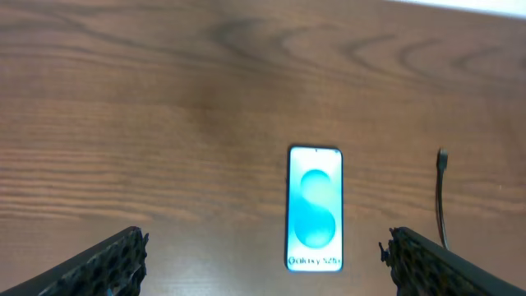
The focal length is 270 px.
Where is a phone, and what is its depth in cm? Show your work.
Pixel: (315, 169)
Endpoints: (314, 146), (314, 271)
Span in pixels = 271 − 146 = 125 px
True span ≈ 16.0 cm
Depth = focal length × true span / span in pixels = 270 × 16.0 / 125 = 34.6 cm
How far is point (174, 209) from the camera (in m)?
0.326
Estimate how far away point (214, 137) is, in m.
0.350
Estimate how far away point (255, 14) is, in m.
0.391
